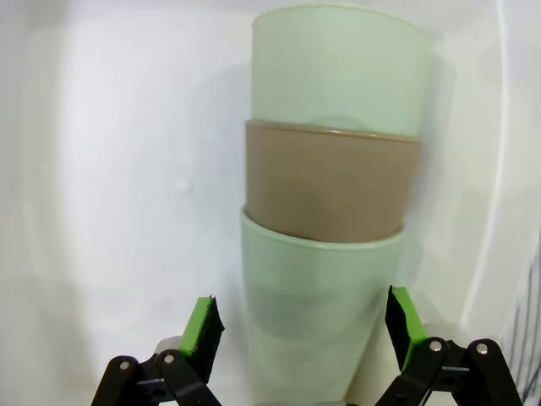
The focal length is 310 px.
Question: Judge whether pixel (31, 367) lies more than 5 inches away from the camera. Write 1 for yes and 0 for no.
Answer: 1

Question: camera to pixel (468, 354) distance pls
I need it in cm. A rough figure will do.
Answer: 8 centimetres, roughly.

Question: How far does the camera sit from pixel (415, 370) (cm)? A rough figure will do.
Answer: 8 centimetres from the camera.

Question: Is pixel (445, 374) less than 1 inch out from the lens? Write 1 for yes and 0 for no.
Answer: 0

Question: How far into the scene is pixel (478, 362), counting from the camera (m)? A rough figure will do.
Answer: It's roughly 0.07 metres from the lens.

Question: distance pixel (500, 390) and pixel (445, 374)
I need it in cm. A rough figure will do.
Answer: Roughly 2 centimetres.

